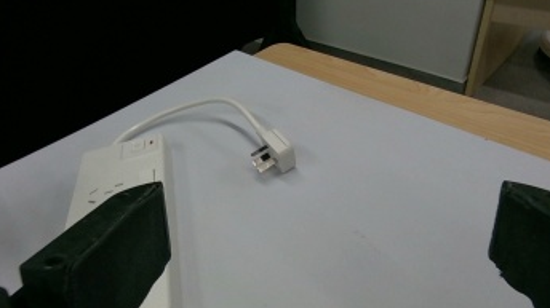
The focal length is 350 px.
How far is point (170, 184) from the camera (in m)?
0.336
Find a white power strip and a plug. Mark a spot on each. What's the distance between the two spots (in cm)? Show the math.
White power strip: at (128, 165), depth ≈ 34.2 cm
Plug: at (274, 155), depth ≈ 32.8 cm
Offset across the image ≈ 14.5 cm
Depth offset = 34.2 − 32.8 = 1.4 cm
Distance = √(offset across the image² + depth offset²) = √(14.5² + 1.4²) = 14.6 cm
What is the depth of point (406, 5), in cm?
133.4
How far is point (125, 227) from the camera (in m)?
0.073
